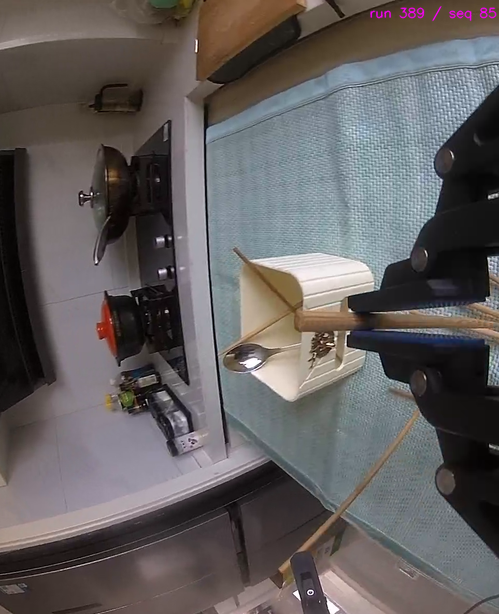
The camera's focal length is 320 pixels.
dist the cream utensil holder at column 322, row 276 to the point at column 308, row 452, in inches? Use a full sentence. The cream utensil holder at column 322, row 276 and the point at column 308, row 452 sit about 15.9 inches from each other.
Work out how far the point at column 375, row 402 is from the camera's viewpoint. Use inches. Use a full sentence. The camera sees the point at column 375, row 402 at a depth of 16.6 inches.
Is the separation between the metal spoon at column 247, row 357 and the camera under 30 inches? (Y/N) Y
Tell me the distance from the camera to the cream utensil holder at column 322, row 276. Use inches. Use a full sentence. The estimated depth of the cream utensil holder at column 322, row 276 from the camera is 13.6 inches.
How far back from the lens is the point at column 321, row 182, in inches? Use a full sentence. The distance between the camera and the point at column 321, row 182 comes out to 17.1 inches.
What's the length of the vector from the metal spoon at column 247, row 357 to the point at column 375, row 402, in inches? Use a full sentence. The estimated distance from the point at column 375, row 402 to the metal spoon at column 247, row 357 is 7.8 inches.
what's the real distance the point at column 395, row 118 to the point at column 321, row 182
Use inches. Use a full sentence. The point at column 395, row 118 and the point at column 321, row 182 sit about 6.0 inches from each other.
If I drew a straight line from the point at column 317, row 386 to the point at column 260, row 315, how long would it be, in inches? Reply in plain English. Straight-line distance, the point at column 317, row 386 to the point at column 260, row 315: 5.0 inches.
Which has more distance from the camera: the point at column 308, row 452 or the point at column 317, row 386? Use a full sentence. Of the two, the point at column 317, row 386 and the point at column 308, row 452, the farther is the point at column 308, row 452.
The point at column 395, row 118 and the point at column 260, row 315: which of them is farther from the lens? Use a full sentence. Ranking the point at column 395, row 118 and the point at column 260, row 315 by depth, the farther comes out as the point at column 260, row 315.
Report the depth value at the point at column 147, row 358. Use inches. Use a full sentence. The camera is separated from the point at column 147, row 358 by 52.4 inches.
